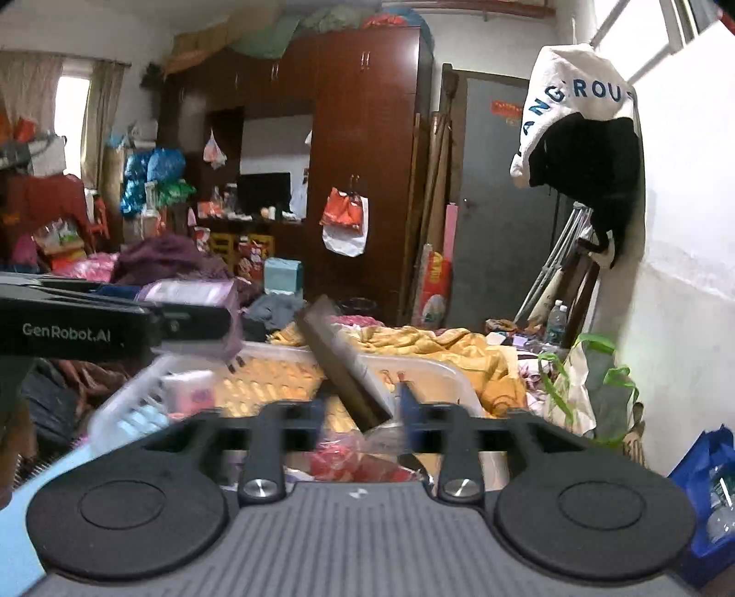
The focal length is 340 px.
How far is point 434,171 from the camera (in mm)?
2476

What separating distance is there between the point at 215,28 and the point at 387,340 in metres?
3.417

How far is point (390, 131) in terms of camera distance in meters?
2.167

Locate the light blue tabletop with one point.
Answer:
(19, 514)

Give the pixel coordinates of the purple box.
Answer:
[189, 294]

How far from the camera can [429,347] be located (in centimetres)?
116.6

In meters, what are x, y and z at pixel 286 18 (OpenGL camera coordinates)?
(-0.654, 2.438, -2.081)

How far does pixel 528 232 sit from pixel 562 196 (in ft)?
1.364

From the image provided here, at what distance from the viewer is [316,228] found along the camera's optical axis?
2.565 metres

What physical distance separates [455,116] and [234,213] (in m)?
2.113

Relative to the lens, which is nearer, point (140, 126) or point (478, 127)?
point (478, 127)

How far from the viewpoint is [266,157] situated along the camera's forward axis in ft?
9.945

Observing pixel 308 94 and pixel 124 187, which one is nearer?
pixel 308 94

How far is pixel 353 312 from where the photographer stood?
8.253ft

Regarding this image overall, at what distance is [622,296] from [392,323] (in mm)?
1732

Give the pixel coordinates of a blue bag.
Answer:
(703, 482)

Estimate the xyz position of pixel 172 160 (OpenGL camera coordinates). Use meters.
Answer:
(-1.772, 1.355, -2.622)

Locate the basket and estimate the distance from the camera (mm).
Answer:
(441, 372), 317 mm

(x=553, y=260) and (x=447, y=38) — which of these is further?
(x=447, y=38)

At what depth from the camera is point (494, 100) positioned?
212.6 centimetres

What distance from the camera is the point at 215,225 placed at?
285.8 cm
